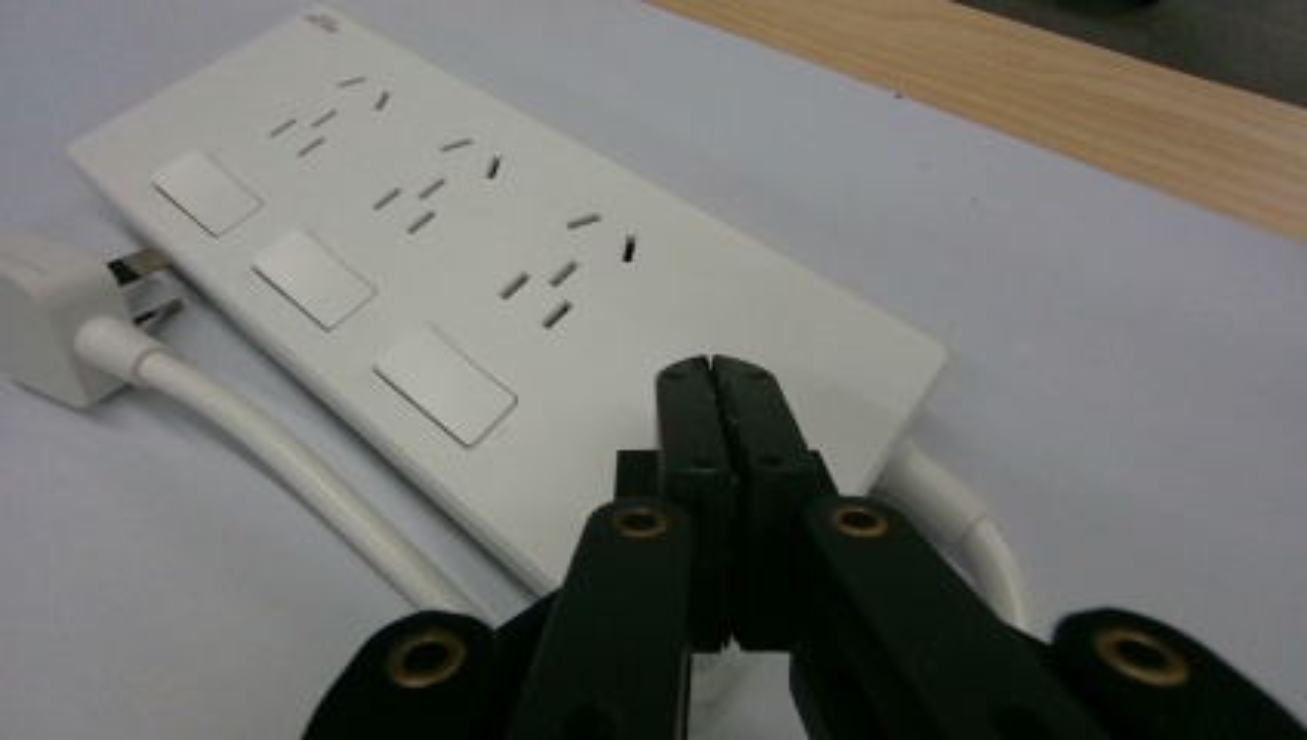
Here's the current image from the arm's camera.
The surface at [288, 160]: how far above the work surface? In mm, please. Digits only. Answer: 25
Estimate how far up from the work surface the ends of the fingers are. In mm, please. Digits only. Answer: 38
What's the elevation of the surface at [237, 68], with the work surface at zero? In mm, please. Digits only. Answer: 25
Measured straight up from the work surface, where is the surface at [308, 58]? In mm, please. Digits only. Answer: 25
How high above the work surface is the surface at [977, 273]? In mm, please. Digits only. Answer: 0
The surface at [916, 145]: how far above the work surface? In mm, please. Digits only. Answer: 0
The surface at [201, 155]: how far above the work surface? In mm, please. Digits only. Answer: 27
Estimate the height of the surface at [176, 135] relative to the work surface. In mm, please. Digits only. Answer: 25
